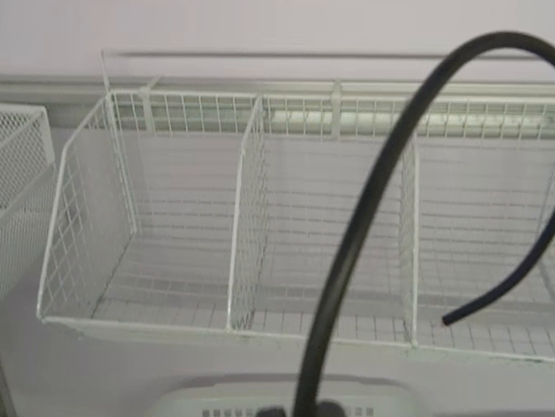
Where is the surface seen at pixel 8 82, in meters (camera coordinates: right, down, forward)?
(-0.222, -0.100, 0.458)

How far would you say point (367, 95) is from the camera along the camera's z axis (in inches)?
15.90

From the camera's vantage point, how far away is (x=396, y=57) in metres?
0.408

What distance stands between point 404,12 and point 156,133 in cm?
22.2

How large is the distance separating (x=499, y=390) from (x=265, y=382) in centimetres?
22.4

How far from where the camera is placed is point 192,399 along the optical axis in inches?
21.95

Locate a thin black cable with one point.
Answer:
[506,41]

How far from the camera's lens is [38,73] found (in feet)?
1.503

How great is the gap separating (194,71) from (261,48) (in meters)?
0.057

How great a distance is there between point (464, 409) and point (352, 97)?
0.334 m

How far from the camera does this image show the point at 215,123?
0.431 meters

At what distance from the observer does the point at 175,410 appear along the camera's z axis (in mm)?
555

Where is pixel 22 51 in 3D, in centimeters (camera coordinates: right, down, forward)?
(-20.8, -12.2, 45.0)

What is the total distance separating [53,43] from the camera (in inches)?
17.40

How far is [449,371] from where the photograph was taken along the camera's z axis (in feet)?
1.837
